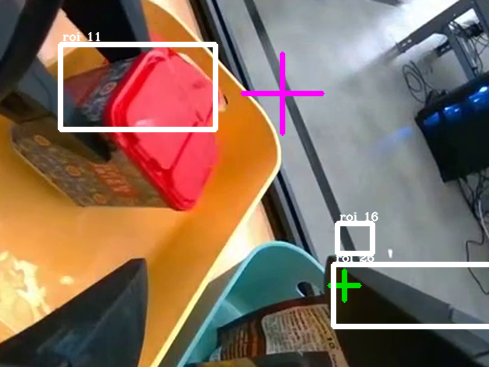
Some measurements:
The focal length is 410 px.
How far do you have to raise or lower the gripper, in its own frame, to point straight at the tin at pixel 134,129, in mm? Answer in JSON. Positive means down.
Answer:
{"down_mm": -28}
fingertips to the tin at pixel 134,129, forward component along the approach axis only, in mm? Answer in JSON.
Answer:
{"value_mm": 69}
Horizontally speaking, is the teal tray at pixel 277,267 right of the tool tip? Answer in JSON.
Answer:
{"value": true}
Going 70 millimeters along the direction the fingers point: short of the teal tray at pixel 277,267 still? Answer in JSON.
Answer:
{"value": true}
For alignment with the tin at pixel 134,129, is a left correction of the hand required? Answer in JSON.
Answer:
{"value": true}
